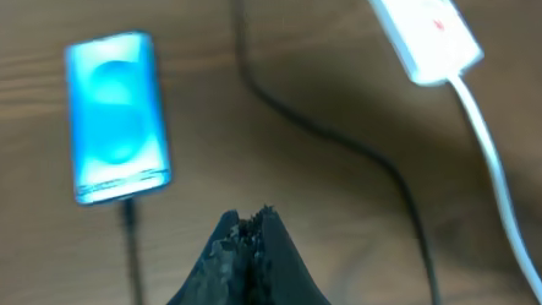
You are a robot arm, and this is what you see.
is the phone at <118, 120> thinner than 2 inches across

No

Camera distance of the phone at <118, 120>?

13.6 inches

